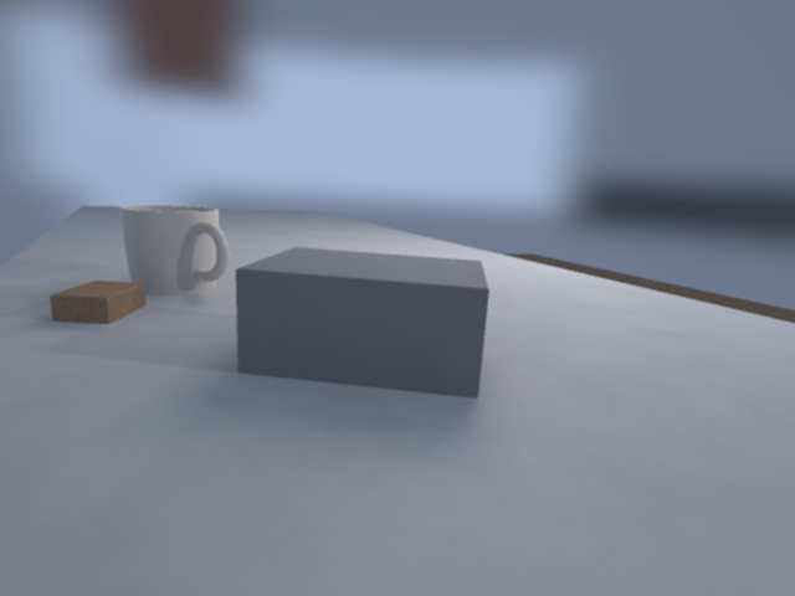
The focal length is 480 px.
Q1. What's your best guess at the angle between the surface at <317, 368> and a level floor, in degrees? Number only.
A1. 90

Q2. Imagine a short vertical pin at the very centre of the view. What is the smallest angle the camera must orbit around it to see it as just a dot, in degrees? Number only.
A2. 77

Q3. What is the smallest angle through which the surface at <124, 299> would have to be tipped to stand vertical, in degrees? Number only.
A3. 1

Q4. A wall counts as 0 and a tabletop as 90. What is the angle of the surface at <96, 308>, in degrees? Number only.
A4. 0

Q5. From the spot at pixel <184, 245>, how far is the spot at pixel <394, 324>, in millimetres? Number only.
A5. 250

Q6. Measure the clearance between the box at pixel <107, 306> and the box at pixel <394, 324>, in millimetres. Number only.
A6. 120

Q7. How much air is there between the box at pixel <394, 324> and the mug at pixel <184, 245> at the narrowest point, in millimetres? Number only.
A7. 90

